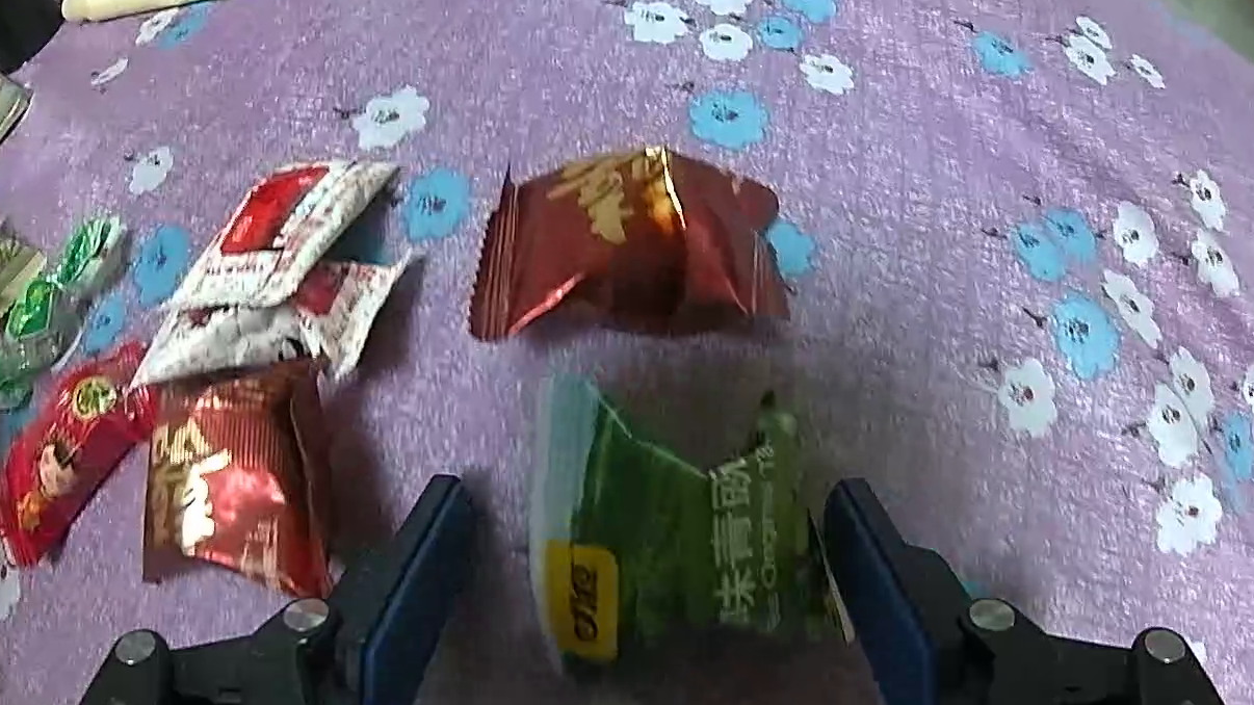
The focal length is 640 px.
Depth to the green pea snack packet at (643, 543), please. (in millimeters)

93 mm

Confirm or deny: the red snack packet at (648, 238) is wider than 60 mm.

Nope

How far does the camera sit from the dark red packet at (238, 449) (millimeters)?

93 mm

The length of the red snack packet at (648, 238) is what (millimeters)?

58 mm

